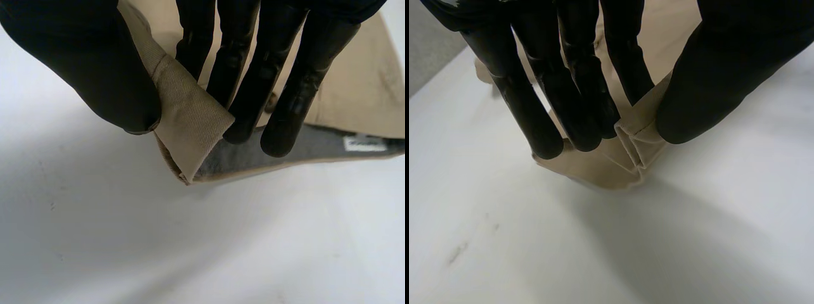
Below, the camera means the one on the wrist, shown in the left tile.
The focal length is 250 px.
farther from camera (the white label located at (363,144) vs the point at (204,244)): white label located at (363,144)
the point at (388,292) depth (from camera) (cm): 25.3
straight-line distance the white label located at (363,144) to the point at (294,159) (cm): 10.9
